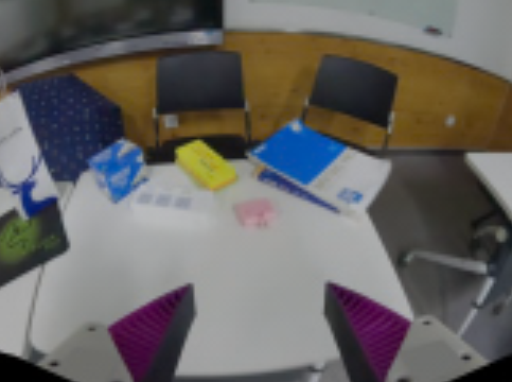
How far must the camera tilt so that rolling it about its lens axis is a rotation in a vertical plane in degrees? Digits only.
43

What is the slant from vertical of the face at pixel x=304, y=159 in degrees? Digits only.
86

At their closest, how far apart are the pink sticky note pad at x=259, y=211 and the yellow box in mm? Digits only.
69

